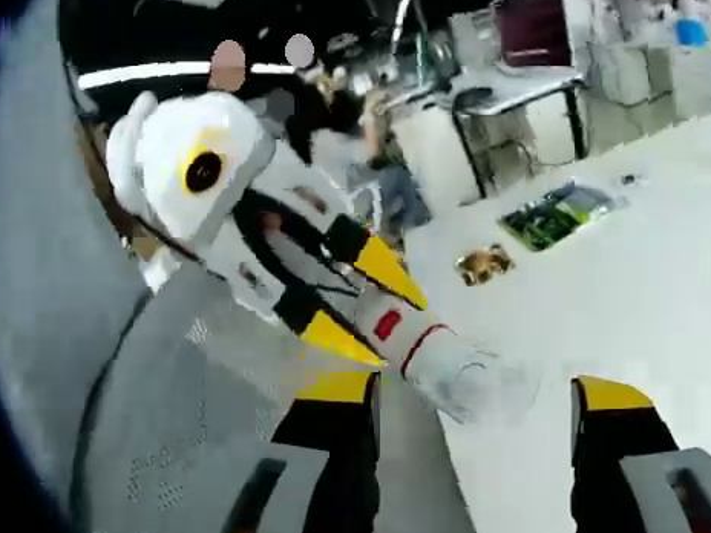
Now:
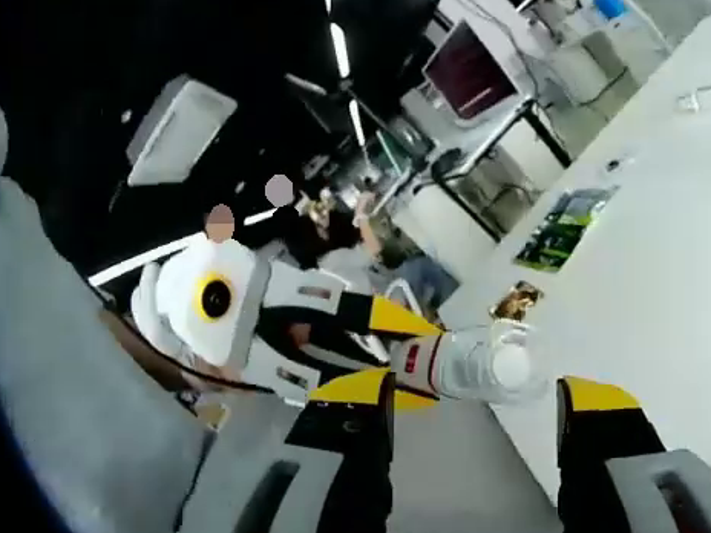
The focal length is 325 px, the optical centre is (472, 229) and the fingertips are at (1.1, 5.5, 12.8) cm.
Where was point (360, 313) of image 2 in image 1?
[350, 245]
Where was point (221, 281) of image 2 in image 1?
[216, 154]
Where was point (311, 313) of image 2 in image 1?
[296, 217]
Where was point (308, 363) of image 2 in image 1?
[275, 272]
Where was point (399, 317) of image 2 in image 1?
[386, 267]
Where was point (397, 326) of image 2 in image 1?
[383, 278]
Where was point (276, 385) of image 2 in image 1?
[232, 278]
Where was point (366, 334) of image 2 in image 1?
[343, 262]
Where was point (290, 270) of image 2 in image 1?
[292, 160]
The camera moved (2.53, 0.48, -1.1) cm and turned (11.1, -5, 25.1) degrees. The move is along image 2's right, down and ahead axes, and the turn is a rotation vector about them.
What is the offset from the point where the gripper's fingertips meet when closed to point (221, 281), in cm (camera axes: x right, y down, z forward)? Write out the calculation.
Same point in image 1: (216, 154)
Lens distortion: significant, but it mostly cancels in the depth
Without the rotation = (216, 154) rotated by (-11.1, 5, -25.1) degrees = (263, 321)
Shift in x = 263 - 221 = 42 px
Pixels from centre = 263 - 472 = -209 px
Depth = (focal length × move right - pixels from centre × move ahead) / shift = (325 × 2.53 - (-209) × (-1.1)) / 42 = (822.25 - 229.9) / 42 = 592.35 / 42 = 14.1 cm
Right of the camera ≈ -14.1 cm
Down from the camera ≈ 2.9 cm
From the fingertips = (right, down, depth) - fingertips = (-14.1, 2.9, 14.1) - (1.1, 5.5, 12.8) = (-15.2, -2.6, 1.3) cm
Between the fingers? no
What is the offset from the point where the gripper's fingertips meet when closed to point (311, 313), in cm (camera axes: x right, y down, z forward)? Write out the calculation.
Same point in image 1: (296, 217)
Lens distortion: significant, but it mostly cancels in the depth
Without the rotation = (296, 217) rotated by (-11.1, 5, -25.1) degrees = (350, 347)
Shift in x = 350 - 311 = 39 px
Pixels from centre = 350 - 472 = -122 px
Depth = (focal length × move right - pixels from centre × move ahead) / shift = (325 × 2.53 - (-122) × (-1.1)) / 39 = (822.25 - 134.2) / 39 = 688.05 / 39 = 17.6 cm
Right of the camera ≈ -9.8 cm
Down from the camera ≈ 5.1 cm
From the fingertips = (right, down, depth) - fingertips = (-9.8, 5.1, 17.6) - (1.1, 5.5, 12.8) = (-10.9, -0.4, 4.8) cm
Between the fingers? no
